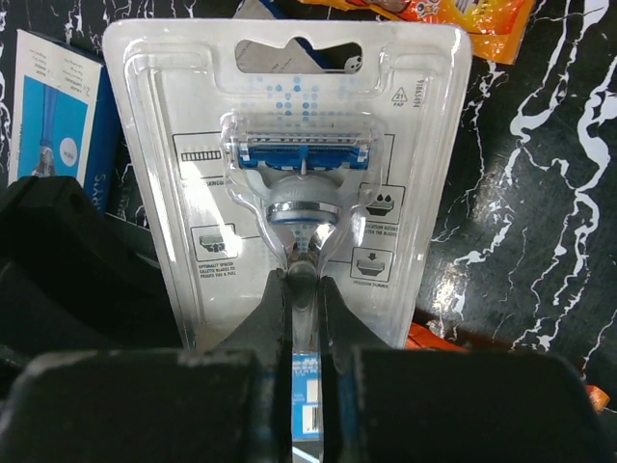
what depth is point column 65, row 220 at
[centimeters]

Looks like 13.1 centimeters.

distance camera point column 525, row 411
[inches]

Looks like 1.2 inches.

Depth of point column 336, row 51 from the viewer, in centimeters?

Looks like 11.3 centimeters.

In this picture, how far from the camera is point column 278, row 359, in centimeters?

Somewhere near 7.8 centimeters.

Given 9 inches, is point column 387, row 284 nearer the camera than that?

Yes

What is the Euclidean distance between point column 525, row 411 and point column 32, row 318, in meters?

About 0.125 meters apart.

